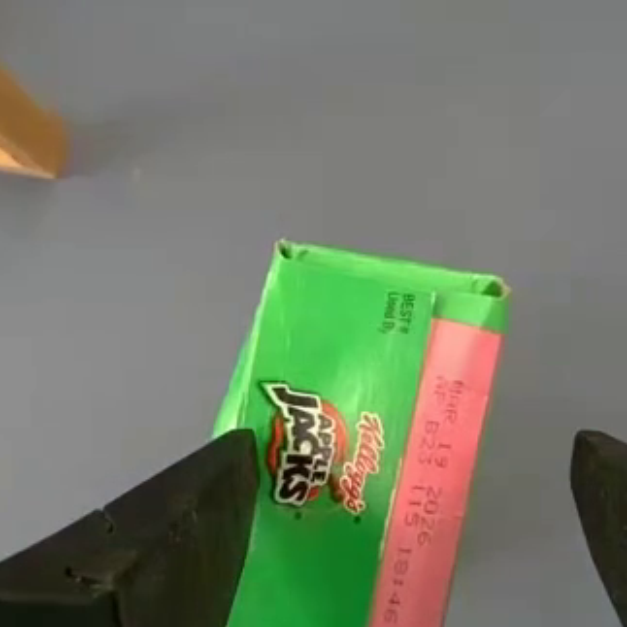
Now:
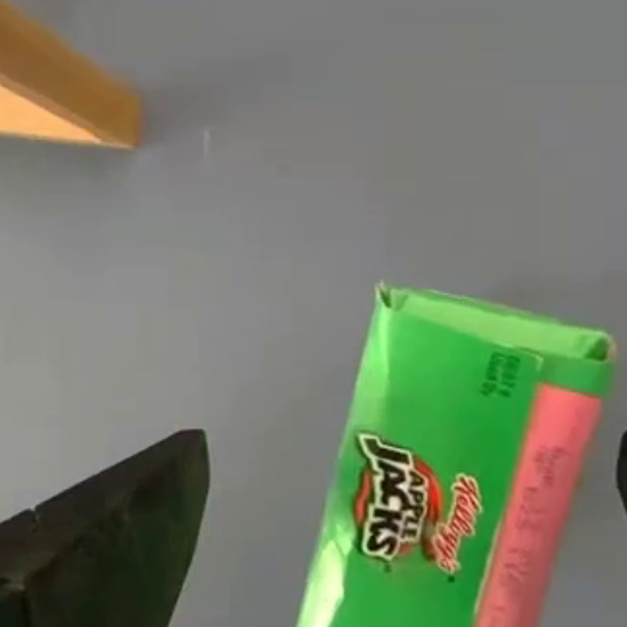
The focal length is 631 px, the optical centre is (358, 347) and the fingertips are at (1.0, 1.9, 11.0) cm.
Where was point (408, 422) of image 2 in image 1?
[314, 367]
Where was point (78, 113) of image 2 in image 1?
[2, 132]
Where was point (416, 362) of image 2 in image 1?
[317, 308]
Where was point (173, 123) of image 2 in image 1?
[101, 156]
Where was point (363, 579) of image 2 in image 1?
[275, 527]
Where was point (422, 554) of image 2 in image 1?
[330, 496]
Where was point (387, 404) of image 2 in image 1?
[292, 353]
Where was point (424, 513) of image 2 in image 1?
[332, 454]
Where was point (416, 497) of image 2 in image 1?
[325, 440]
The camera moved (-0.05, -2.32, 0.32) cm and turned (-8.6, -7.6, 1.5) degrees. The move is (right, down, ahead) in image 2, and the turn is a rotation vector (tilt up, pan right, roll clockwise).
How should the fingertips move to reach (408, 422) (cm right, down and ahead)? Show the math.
In image 1: (314, 367)
Lens distortion: small
Corrected for the turn = (314, 367) rotated by (8.6, 7.6, -1.5) degrees = (397, 272)
Shift in y = 272 - 422 = -150 px
Pixels from centre = 272 - 347 = -75 px
Depth = (focal length * move down - pixels from centre * move ahead) / shift = (631 * (-2.32) - (-75) * 0.32) / (-150) = (-1463.92 - (-24)) / (-150) = -1439.92 / (-150) = 9.6 cm
Right of the camera = (x - centre x) * depth / focal length = (408 - 358) * 9.6 / 631 = 0.8 cm
Down from the camera = (y - centre y) * depth / focal length = (422 - 347) * 9.6 / 631 = 1.1 cm
From the fingertips = (right, down, depth) - fingertips = (0.8, 1.1, 9.6) - (1.0, 1.9, 11.0) = (-0.2, -0.8, -1.4) cm
Between the fingers? maybe
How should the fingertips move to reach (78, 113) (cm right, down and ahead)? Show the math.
In image 1: (2, 132)
Lens distortion: small
Corrected for the turn = (2, 132) rotated by (8.6, 7.6, -1.5) degrees = (81, 47)
Shift in y = 47 - 113 = -66 px
Pixels from centre = 47 - 347 = -300 px
Depth = (focal length * move down - pixels from centre * move ahead) / shift = (631 * (-2.32) - (-300) * 0.32) / (-66) = (-1463.92 - (-96)) / (-66) = -1367.92 / (-66) = 20.7 cm
Right of the camera = (x - centre x) * depth / focal length = (78 - 358) * 20.7 / 631 = -9.2 cm
Down from the camera = (y - centre y) * depth / focal length = (113 - 347) * 20.7 / 631 = -7.7 cm
From the fingertips = (right, down, depth) - fingertips = (-9.2, -7.7, 20.7) - (1.0, 1.9, 11.0) = (-10.2, -9.6, 9.7) cm
Between the fingers? no
